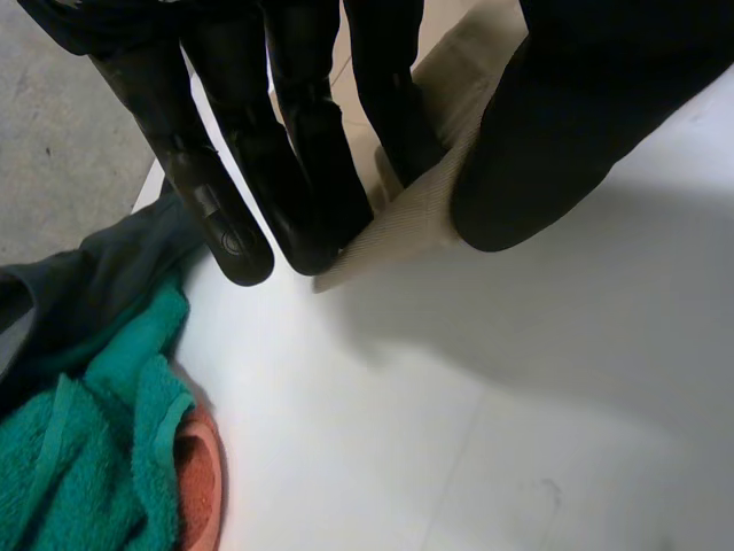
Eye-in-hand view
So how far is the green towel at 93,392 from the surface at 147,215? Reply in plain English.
The distance from the green towel at 93,392 to the surface at 147,215 is 13.2 cm.
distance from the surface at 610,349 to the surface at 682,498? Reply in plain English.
The distance from the surface at 610,349 to the surface at 682,498 is 3.4 cm.
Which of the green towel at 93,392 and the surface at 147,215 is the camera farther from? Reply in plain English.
Checking the green towel at 93,392 against the surface at 147,215, the farther from the camera turns out to be the surface at 147,215.
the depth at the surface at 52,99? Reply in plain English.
From the viewpoint of this photo, the surface at 52,99 is 48.2 cm away.
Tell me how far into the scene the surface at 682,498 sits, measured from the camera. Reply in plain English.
Looking through the camera, the surface at 682,498 is about 9.3 cm away.
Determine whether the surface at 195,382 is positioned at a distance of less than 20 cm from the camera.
nope
